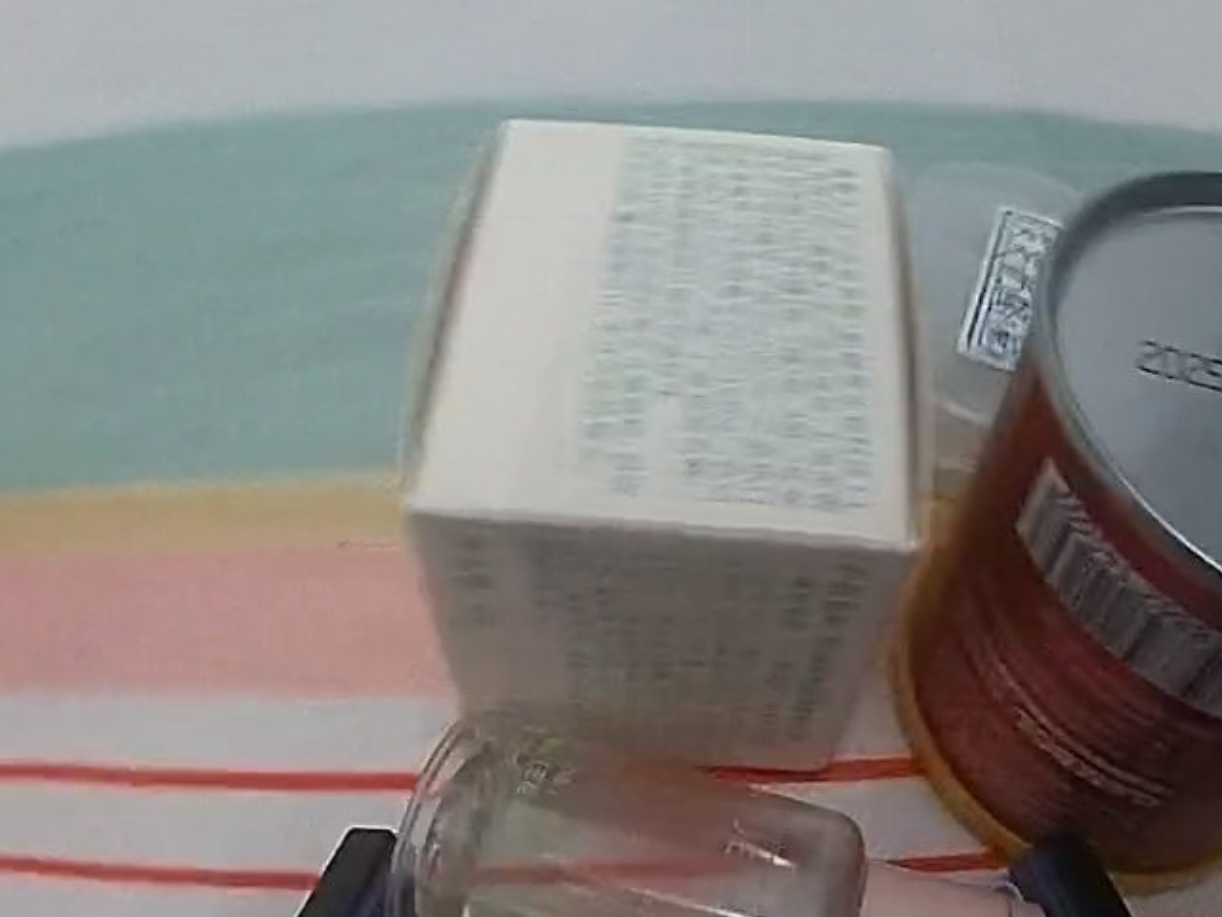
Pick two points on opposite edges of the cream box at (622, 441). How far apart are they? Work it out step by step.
Real size: about 4.3 cm
Endpoints: (411, 423), (925, 467)
Size in the image = sqrt((925 - 411)^2 + (467 - 423)^2) = 516 px
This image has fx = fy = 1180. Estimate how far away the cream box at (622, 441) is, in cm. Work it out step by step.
Distance = focal length * real size / size in the image = 1180 * 4.3 / 516 = 9.8 cm
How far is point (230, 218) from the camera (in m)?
0.181
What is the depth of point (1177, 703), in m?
0.095
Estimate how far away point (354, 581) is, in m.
0.146
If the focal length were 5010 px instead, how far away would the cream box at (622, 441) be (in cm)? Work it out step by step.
Distance = focal length * real size / size in the image = 5010 * 4.3 / 516 = 41.8 cm
